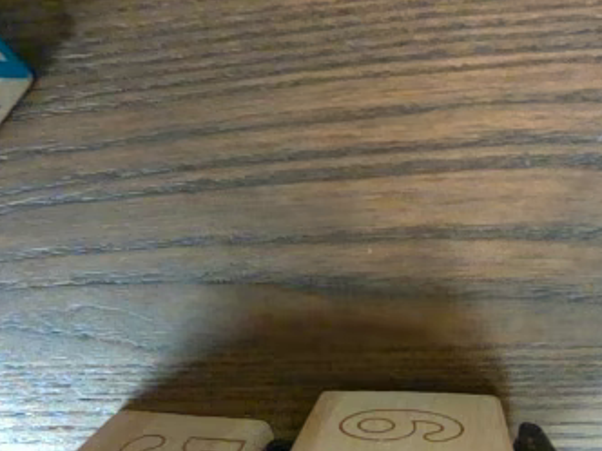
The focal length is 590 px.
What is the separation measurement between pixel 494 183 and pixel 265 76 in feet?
0.128

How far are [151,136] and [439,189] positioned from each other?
4.7 centimetres

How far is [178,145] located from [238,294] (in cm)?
2.6

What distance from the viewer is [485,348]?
0.095m

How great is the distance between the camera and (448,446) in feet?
0.254

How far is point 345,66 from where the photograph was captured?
0.300ft

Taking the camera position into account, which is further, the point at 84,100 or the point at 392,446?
the point at 84,100

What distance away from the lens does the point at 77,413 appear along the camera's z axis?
115 mm

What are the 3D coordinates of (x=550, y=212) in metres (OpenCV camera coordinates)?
(0.039, -0.002, 0.088)

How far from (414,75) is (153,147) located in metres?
0.044

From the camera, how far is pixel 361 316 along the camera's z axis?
0.323 ft

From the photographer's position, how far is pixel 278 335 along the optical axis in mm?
103

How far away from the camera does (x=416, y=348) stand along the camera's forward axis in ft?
0.319

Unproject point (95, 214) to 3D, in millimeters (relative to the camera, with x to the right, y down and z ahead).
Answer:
(-34, -2, 106)

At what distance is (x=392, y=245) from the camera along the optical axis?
0.311ft

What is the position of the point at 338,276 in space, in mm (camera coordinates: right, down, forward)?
(6, 8, 98)

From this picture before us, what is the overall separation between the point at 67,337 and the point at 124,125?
0.040 m

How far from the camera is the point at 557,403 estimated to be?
93 mm

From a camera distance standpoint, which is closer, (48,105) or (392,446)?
(392,446)
